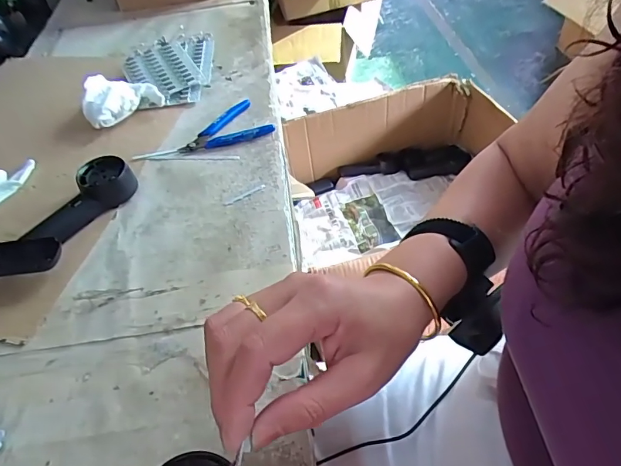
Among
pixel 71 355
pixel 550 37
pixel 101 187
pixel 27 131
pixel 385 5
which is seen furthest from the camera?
pixel 385 5

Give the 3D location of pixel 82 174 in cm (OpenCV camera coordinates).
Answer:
(-26.7, -6.9, 50.8)

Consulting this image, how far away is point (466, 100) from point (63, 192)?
0.83m

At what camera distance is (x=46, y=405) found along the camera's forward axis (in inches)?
14.21

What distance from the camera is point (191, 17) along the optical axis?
2.733 feet

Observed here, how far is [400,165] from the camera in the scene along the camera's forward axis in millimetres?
1057

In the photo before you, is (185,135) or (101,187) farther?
(185,135)

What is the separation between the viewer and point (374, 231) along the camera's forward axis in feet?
3.03

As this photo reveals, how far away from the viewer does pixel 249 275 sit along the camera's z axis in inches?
16.69

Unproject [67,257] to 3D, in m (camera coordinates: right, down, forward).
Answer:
(-0.263, 0.027, 0.470)

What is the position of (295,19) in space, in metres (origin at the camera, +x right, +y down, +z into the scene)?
(-0.061, -0.877, 1.777)

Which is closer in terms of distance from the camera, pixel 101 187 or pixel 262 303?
pixel 262 303

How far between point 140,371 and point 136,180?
0.24 metres

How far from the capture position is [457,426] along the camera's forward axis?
38.0 centimetres

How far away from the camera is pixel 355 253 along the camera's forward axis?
89.5cm

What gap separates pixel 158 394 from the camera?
14.01 inches

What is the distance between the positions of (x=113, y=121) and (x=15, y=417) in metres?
0.40

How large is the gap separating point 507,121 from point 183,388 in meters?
0.95

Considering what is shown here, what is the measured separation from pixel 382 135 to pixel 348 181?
136mm

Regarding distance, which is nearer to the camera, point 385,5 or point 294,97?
point 294,97

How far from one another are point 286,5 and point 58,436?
65.53 inches

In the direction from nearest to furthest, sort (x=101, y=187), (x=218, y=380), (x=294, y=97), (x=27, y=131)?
(x=218, y=380) < (x=101, y=187) < (x=27, y=131) < (x=294, y=97)

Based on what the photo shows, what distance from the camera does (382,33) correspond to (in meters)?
2.12
